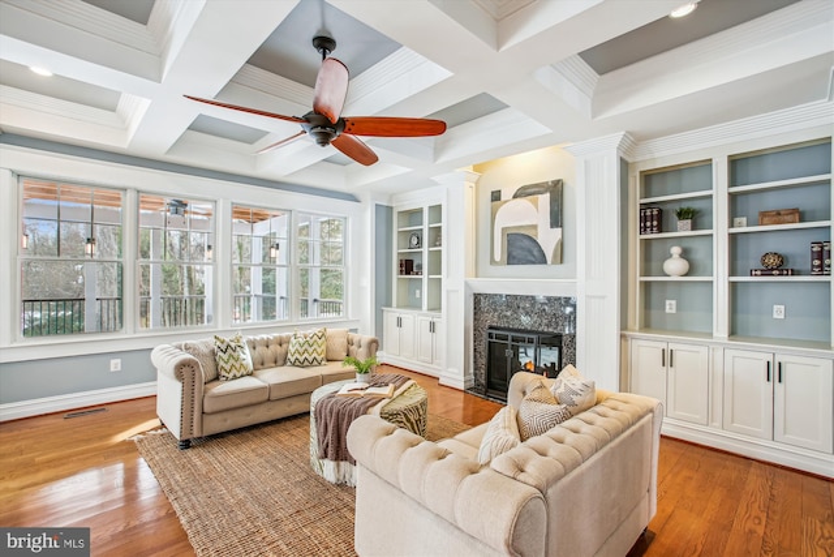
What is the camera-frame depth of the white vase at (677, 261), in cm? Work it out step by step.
Opposite edges: (676, 245), (676, 277)
Real size parallel to the image plane: about 29.5 cm
Size in pixels = 277 - 245 = 32 px
Focal length: about 390 px
Depth = focal length * real size / size in pixels = 390 * 29.5 / 32 = 359.5 cm
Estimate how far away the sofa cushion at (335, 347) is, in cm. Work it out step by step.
Opposite edges: (337, 328), (337, 361)
Real size parallel to the image plane: about 36.9 cm
Size in pixels = 361 - 328 = 33 px
Depth = focal length * real size / size in pixels = 390 * 36.9 / 33 = 436.1 cm
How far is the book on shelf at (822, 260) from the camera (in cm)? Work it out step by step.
Opposite edges: (820, 241), (820, 275)
Real size parallel to the image plane: about 26.1 cm
Size in pixels = 275 - 241 = 34 px
Depth = focal length * real size / size in pixels = 390 * 26.1 / 34 = 299.4 cm
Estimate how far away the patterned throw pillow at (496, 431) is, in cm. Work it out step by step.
Opposite edges: (511, 406), (480, 464)
Real size parallel to the image plane: about 28.3 cm
Size in pixels = sqrt((511 - 480)^2 + (464 - 406)^2) = 66 px
Depth = focal length * real size / size in pixels = 390 * 28.3 / 66 = 167.2 cm
